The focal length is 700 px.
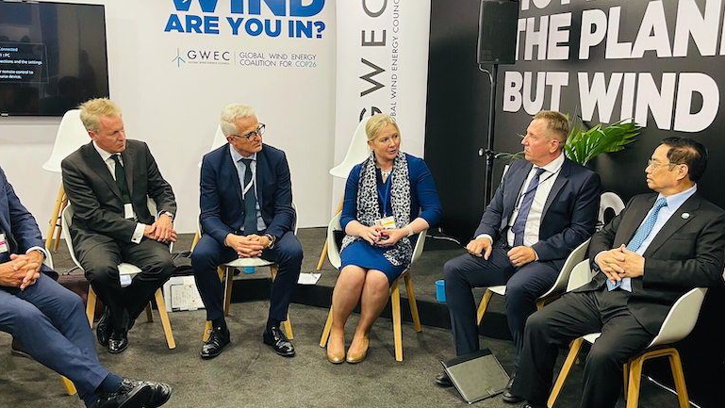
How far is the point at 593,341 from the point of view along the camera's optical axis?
292 cm

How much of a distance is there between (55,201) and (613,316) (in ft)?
15.4

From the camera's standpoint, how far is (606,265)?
2.99 metres

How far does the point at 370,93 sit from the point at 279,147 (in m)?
1.15

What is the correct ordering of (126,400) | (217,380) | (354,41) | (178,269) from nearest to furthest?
(126,400)
(217,380)
(178,269)
(354,41)

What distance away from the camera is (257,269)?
5006mm

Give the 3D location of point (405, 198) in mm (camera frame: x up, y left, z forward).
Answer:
(32, -244, 3911)

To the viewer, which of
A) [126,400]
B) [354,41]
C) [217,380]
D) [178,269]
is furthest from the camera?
[354,41]

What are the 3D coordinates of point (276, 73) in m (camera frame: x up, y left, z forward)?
(1.16, 0.76, 6.27)

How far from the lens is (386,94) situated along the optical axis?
5.63 m

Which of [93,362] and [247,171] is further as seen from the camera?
[247,171]

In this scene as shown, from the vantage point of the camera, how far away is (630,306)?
288 cm

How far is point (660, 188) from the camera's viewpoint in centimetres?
296

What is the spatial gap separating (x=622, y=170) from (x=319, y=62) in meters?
3.33

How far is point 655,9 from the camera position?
352cm

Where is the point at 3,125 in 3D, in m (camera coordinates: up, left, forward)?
(0.62, 2.85, 5.65)

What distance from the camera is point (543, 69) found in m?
4.57

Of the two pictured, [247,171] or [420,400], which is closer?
[420,400]

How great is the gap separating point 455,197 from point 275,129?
1766 millimetres

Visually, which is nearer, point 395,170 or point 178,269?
point 395,170

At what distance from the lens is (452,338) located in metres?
4.15

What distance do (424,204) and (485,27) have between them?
141 cm

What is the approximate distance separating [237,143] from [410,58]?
206cm
